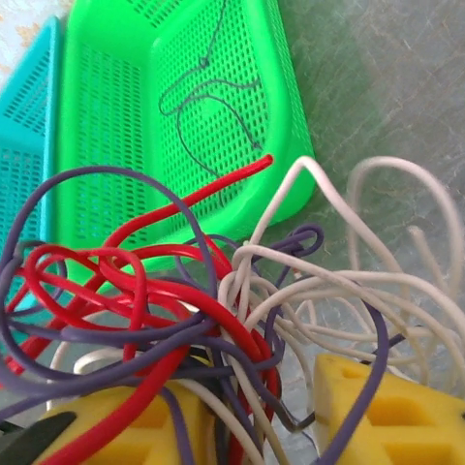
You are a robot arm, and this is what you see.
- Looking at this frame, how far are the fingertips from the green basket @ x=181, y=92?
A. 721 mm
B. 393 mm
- B
